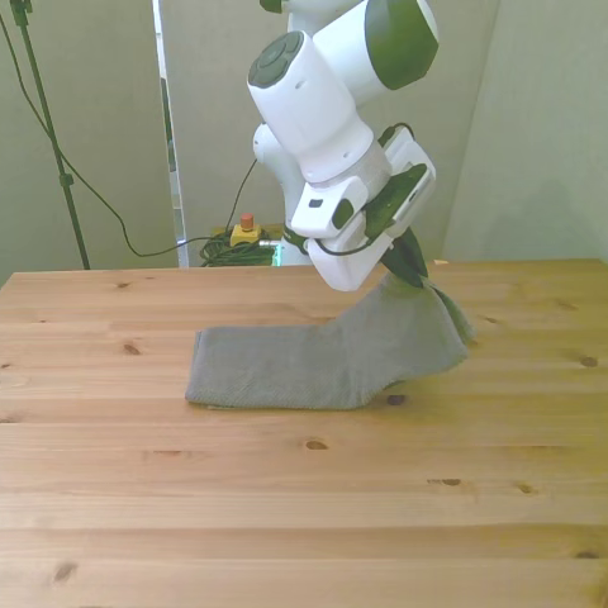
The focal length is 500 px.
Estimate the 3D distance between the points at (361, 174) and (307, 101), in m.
0.097
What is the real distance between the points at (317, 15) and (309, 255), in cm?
37.3
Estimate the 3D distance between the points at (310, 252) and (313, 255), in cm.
0.5
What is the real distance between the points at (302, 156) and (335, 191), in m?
0.052
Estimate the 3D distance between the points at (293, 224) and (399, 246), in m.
0.144
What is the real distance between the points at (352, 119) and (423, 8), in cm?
12.5
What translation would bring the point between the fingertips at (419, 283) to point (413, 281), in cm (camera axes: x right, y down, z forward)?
-1.5, -0.1, -1.8
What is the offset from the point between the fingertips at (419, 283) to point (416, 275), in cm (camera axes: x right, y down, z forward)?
-1.3, -0.9, -2.3
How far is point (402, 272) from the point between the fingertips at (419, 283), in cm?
4.2
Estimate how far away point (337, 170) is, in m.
0.523
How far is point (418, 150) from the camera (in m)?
0.596
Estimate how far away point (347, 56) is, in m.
0.521
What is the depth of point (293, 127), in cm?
49.9
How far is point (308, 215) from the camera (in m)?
0.557
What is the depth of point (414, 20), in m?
0.489
